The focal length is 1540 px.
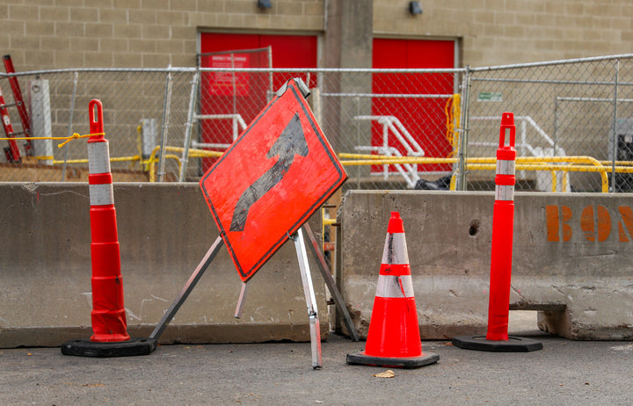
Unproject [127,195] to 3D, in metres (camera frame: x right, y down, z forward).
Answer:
(-1.38, -0.05, 11.31)

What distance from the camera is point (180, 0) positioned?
2981 centimetres

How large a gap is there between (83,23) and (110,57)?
83 centimetres

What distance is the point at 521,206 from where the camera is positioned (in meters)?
11.8

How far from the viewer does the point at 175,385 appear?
8.56 metres

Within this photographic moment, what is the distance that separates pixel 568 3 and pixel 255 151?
81.4 ft

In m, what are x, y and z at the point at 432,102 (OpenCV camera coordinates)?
(2.42, -2.09, 32.00)

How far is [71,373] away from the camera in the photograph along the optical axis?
9129 millimetres

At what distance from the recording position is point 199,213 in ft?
37.2

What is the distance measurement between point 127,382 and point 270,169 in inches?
77.7

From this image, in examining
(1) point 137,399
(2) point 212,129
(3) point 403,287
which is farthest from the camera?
(2) point 212,129

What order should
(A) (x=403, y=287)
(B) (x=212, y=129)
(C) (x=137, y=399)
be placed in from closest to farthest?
(C) (x=137, y=399) < (A) (x=403, y=287) < (B) (x=212, y=129)

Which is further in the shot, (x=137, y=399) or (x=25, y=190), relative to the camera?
(x=25, y=190)

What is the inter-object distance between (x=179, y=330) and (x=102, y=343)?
2.88 ft

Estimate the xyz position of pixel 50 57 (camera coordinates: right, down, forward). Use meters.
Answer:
(-4.98, -2.72, 28.84)

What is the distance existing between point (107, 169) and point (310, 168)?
4.88 ft

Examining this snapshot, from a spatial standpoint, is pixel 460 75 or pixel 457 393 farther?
pixel 460 75

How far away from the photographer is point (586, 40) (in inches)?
1348

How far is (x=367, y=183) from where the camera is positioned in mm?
26015

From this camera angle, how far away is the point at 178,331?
1087 centimetres

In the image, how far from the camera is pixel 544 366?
9683 millimetres

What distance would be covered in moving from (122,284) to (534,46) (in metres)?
24.3
